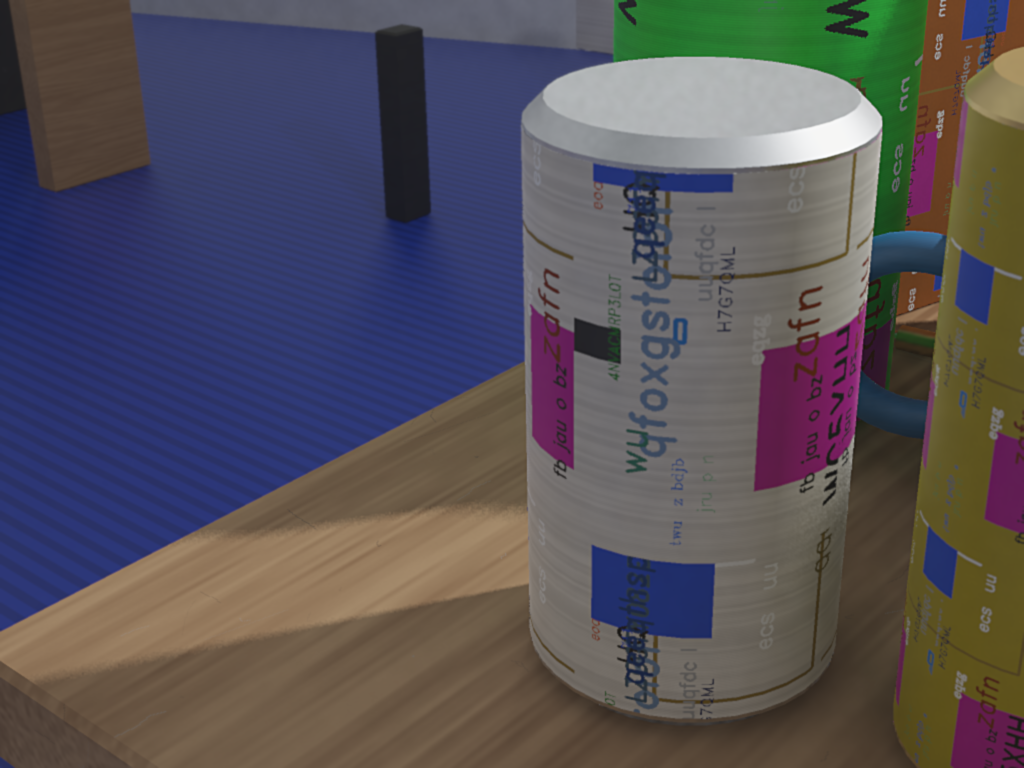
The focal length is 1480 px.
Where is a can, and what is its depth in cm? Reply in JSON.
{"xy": [692, 377], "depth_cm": 26.0}
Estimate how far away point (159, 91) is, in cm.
345.0
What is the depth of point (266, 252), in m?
2.461
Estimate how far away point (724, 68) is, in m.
0.288
